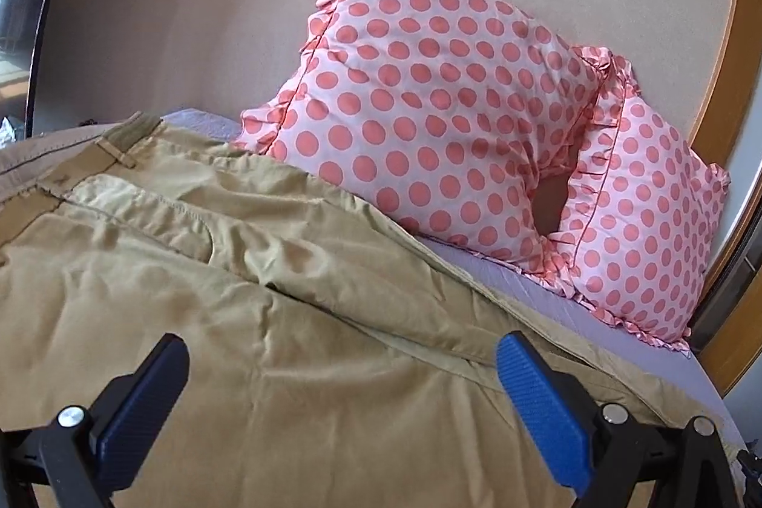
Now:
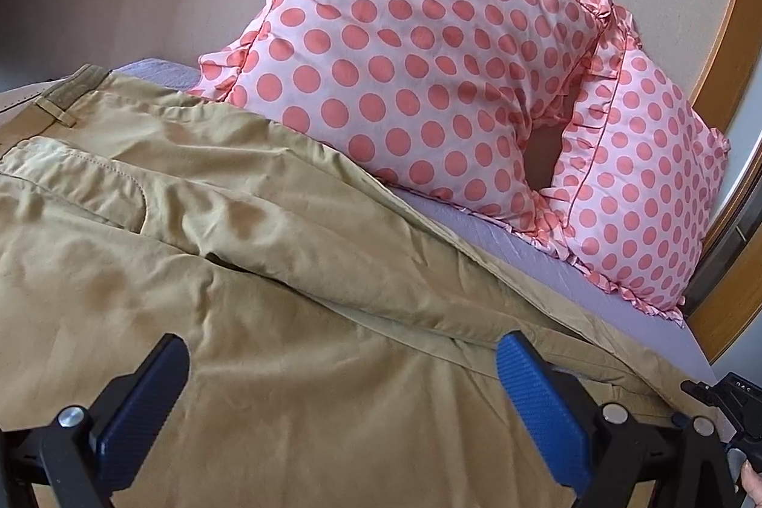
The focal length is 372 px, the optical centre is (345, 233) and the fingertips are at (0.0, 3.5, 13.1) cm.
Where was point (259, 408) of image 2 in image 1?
[312, 405]
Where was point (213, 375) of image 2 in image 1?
[275, 377]
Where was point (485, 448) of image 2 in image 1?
[497, 448]
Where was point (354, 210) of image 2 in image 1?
[384, 252]
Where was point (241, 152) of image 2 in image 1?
[285, 200]
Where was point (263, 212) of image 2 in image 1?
[310, 251]
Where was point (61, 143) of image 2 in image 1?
[128, 182]
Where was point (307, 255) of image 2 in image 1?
[349, 286]
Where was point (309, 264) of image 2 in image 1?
[351, 293]
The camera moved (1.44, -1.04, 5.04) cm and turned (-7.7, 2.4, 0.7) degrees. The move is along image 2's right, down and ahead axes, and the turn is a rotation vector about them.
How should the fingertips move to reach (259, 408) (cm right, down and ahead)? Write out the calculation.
In image 1: (312, 405)
Lens distortion: significant, but it mostly cancels in the depth
Without the rotation = (312, 405) rotated by (7.7, -2.4, -0.7) degrees = (300, 349)
Shift in y = 349 − 408 = -59 px
Pixels from centre = 349 − 233 = 116 px
Depth = (focal length × move down − pixels from centre × move ahead) ÷ shift = (372 × (-1.04) − 116 × 5.04) ÷ (-59) = (-386.88 − 584.64) ÷ (-59) = -971.52 ÷ (-59) = 16.5 cm
Right of the camera ≈ -4.2 cm
Down from the camera ≈ 8.6 cm
Offset = (right, down, depth) − fingertips = (-4.2, 8.6, 16.5) − (0.0, 3.5, 13.1) = (-4.2, 5.1, 3.4) cm
Between the fingers? no
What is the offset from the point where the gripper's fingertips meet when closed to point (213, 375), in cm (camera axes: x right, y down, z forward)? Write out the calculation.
In image 1: (275, 377)
Lens distortion: too large to triangulate
Estimated depth ≈ 15.9 cm
Right of the camera ≈ -6.3 cm
Down from the camera ≈ 6.7 cm
Offset = (right, down, depth) − fingertips = (-6.3, 6.7, 15.9) − (0.0, 3.5, 13.1) = (-6.3, 3.2, 2.8) cm
Between the fingers? no
